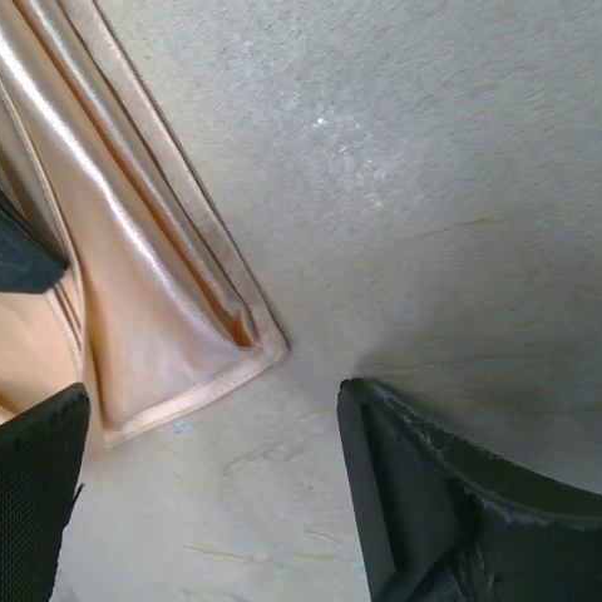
(1) Please say if the cloth near (152, 329) is on the left or right of the tool. Format: JSON
Solution: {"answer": "left"}
(2) Determine the axial distance between the fingertips and the cloth near (152, 329). (Unit: m) Format: JSON
Solution: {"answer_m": 0.042}
